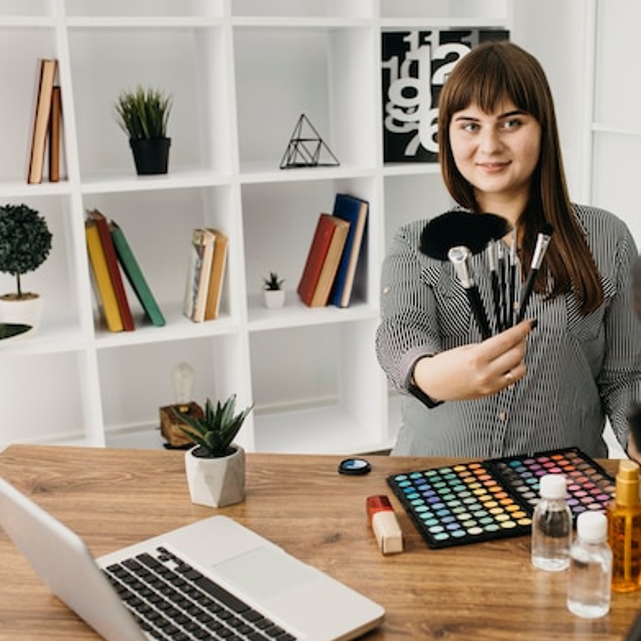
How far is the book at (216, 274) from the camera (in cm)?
306.6
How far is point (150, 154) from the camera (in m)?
2.92
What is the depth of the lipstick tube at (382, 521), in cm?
133.2
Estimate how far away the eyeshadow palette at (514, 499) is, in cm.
144.9
